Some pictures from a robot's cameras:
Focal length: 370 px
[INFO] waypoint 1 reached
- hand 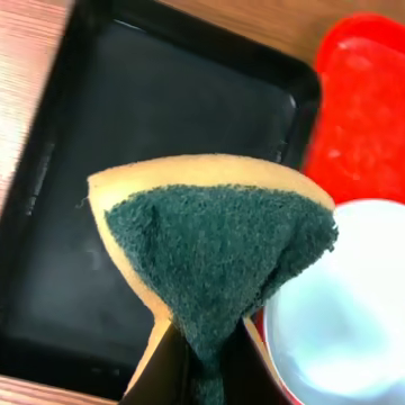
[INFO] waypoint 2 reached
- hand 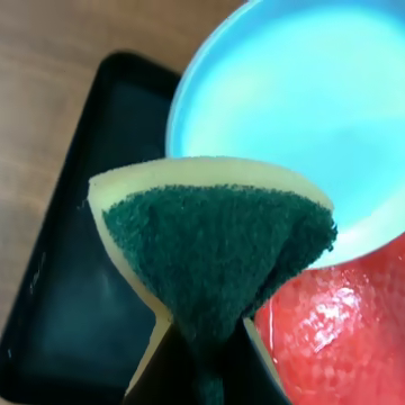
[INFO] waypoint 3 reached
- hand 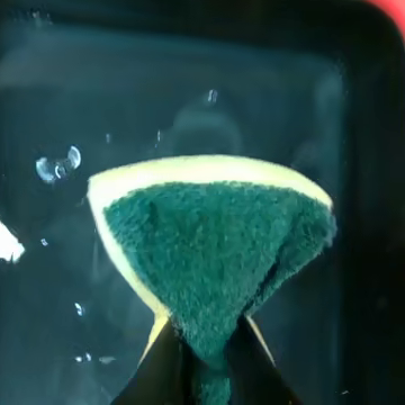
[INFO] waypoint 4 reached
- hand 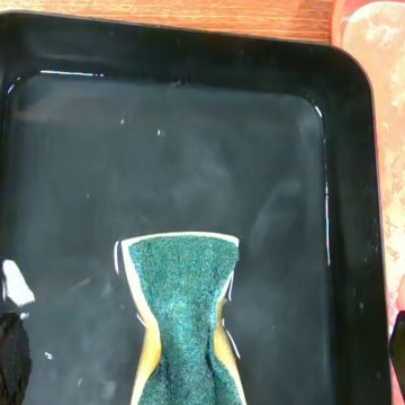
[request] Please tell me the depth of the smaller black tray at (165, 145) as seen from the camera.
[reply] 19.5 cm
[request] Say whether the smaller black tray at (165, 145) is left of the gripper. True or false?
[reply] true
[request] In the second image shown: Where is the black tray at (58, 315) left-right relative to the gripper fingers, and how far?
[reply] left 11.9 cm
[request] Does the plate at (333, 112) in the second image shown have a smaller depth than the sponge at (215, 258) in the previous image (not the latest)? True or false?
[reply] false
